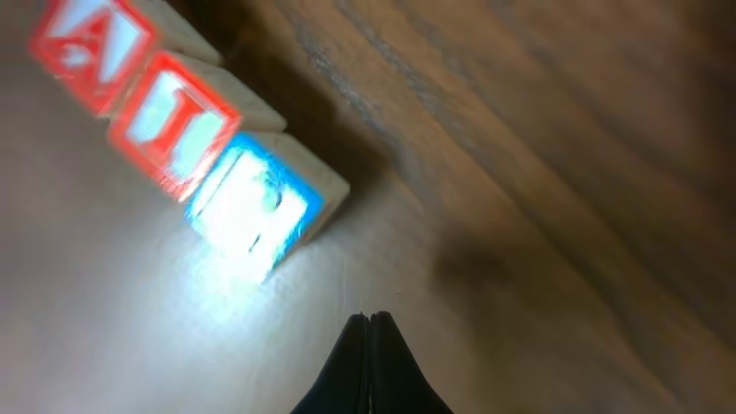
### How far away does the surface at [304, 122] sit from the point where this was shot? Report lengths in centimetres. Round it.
12 centimetres.

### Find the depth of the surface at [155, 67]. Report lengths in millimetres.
96 millimetres.

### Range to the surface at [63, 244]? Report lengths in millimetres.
148 millimetres.

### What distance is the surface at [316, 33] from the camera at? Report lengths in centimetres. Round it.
12 centimetres.

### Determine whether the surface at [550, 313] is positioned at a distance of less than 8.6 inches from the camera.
Yes.

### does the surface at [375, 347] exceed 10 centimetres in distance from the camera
No.

